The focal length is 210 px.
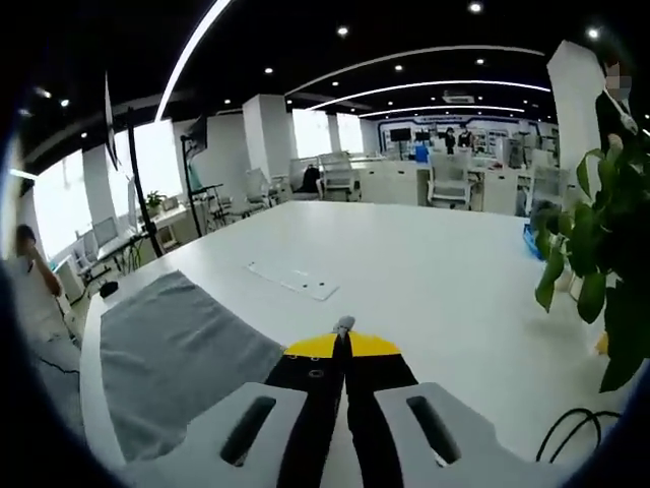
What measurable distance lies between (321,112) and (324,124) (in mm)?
422

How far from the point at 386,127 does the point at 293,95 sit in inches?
115.81

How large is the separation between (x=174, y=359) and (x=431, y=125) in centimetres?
681.5

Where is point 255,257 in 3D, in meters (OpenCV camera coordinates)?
(-0.222, 0.057, 0.564)

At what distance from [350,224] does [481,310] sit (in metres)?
0.51

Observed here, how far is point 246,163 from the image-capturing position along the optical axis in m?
4.77

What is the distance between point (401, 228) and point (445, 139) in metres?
2.87

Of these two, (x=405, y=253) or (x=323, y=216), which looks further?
(x=323, y=216)

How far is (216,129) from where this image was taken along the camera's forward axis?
159.35 inches

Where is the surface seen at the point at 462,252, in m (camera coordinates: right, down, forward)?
(0.292, 0.036, 0.434)

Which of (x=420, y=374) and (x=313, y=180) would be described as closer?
(x=420, y=374)

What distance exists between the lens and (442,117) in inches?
205.75

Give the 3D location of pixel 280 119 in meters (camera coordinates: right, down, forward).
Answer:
(-1.239, -2.650, 4.223)

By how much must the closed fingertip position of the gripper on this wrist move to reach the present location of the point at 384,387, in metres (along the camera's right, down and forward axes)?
(0.006, -0.003, -0.068)

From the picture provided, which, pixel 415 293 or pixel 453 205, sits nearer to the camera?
pixel 415 293

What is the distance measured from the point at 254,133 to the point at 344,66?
7.870 feet

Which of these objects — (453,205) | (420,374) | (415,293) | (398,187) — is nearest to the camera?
(420,374)

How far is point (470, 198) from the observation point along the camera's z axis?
2.02m

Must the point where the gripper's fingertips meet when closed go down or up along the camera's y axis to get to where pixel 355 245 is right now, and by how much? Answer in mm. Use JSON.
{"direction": "up", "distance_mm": 33}

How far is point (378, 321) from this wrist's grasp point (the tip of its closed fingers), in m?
0.19

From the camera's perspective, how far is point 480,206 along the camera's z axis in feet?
6.67

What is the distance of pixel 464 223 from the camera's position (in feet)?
1.93

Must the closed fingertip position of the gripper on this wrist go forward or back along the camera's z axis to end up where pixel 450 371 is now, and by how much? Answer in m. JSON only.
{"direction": "forward", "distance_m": 0.062}

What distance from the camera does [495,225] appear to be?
0.54 meters

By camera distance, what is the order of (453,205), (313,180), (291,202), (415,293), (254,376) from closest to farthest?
(254,376) < (415,293) < (291,202) < (453,205) < (313,180)

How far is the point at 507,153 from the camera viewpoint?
6.875ft

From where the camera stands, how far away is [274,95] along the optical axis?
12.987 ft
